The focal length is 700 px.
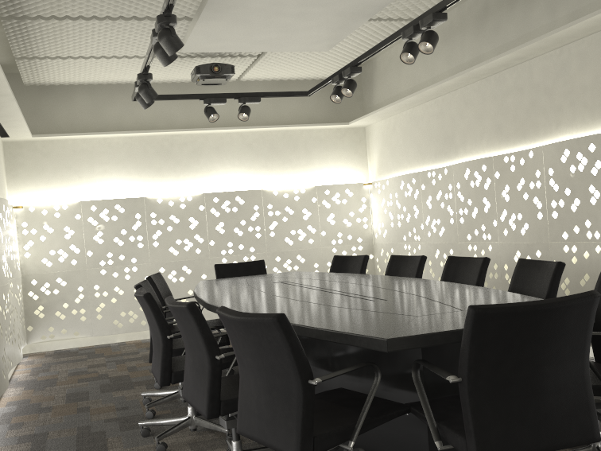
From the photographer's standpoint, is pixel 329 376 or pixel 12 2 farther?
pixel 12 2

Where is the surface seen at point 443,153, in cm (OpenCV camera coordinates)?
(124, -62, 618)

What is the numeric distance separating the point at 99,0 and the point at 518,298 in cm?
315

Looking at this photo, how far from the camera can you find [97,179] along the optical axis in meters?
6.90

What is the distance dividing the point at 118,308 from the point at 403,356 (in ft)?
15.8

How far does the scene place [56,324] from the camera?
663 centimetres

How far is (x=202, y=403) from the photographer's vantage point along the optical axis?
268 centimetres

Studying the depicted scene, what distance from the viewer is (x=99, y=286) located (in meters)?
6.75

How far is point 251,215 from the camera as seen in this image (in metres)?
7.21

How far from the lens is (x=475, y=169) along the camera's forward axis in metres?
5.54

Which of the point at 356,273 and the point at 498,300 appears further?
the point at 356,273

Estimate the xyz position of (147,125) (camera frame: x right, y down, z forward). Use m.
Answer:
(-1.53, -1.00, 7.06)

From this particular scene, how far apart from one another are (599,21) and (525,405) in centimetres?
287

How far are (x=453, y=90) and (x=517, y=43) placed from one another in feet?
2.95

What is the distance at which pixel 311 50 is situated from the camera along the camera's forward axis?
4692 mm

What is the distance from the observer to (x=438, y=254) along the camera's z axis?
622cm

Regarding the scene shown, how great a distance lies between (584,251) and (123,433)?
2.98 metres

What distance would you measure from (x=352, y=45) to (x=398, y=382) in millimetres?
4103

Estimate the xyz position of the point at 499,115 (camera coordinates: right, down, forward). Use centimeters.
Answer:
(149, -82, 534)

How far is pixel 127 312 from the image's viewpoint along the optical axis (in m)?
6.81

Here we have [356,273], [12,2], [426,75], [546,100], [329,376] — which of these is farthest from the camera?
[426,75]

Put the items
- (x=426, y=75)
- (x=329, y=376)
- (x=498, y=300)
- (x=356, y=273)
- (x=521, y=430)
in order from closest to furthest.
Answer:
(x=521, y=430)
(x=329, y=376)
(x=498, y=300)
(x=356, y=273)
(x=426, y=75)

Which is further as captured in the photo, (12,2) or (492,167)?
(492,167)
